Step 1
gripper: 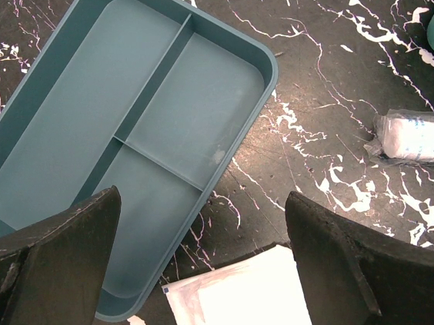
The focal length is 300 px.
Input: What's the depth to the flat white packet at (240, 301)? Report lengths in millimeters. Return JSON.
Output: {"value_mm": 219}
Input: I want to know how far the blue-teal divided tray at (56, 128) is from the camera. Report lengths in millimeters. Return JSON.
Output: {"value_mm": 229}
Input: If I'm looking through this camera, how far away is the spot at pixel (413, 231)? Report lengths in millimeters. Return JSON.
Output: {"value_mm": 224}
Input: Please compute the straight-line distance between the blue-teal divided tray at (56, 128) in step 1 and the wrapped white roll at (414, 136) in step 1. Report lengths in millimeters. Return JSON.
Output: {"value_mm": 256}
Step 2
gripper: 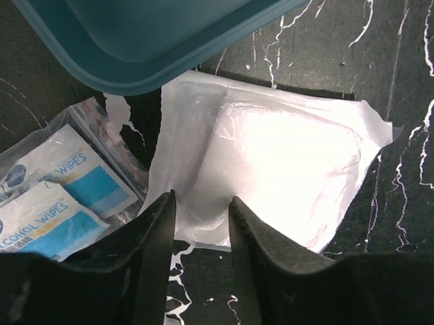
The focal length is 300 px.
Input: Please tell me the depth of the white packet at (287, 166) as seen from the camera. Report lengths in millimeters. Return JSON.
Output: {"value_mm": 144}
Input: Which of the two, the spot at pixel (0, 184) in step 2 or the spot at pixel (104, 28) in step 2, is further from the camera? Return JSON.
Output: {"value": "spot at pixel (0, 184) in step 2"}
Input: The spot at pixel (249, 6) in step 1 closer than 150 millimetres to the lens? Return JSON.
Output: {"value": false}
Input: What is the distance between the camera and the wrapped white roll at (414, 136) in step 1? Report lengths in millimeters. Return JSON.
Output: {"value_mm": 201}
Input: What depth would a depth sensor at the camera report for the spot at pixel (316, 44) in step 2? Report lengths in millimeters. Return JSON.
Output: {"value_mm": 127}
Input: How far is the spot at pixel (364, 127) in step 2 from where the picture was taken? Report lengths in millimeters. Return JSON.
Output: {"value_mm": 145}
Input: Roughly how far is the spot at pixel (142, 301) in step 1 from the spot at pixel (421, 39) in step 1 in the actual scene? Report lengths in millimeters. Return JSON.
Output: {"value_mm": 280}
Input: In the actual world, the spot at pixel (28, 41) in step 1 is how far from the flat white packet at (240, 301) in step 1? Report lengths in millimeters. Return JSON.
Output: {"value_mm": 264}
